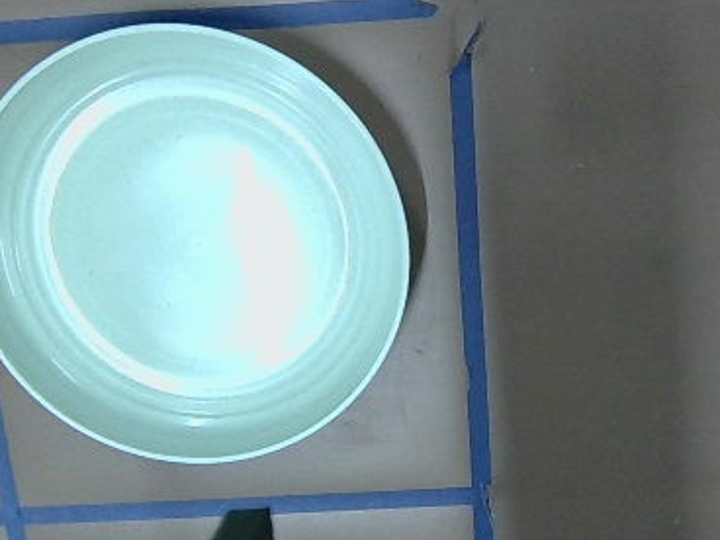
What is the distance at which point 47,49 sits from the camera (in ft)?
1.363

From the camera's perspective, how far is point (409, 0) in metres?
0.389

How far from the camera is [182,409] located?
1.470 feet

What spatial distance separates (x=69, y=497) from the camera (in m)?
0.487

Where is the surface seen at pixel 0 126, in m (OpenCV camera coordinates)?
(-0.151, -0.061, 0.406)

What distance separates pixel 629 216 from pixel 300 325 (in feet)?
0.526

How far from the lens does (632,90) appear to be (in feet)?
1.277

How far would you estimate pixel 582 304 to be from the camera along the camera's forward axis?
1.389ft

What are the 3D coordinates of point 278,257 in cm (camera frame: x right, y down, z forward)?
(-3.7, -0.6, 42.6)

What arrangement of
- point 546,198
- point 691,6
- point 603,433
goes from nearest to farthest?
point 691,6
point 546,198
point 603,433

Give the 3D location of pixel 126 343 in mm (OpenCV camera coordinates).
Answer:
(-108, 34, 445)

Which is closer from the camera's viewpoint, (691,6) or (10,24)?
(691,6)

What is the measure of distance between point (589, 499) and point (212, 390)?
19.4 centimetres

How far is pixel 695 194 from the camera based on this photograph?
15.77 inches

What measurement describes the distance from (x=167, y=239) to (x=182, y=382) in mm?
70

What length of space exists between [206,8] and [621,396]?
26.2cm

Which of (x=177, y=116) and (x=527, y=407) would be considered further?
(x=527, y=407)

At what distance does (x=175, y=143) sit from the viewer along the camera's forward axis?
415 mm

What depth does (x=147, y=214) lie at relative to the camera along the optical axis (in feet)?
1.399

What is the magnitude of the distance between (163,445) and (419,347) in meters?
0.127

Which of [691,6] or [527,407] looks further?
[527,407]

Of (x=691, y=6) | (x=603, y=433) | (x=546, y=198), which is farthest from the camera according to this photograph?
(x=603, y=433)

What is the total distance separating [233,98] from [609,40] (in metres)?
0.165
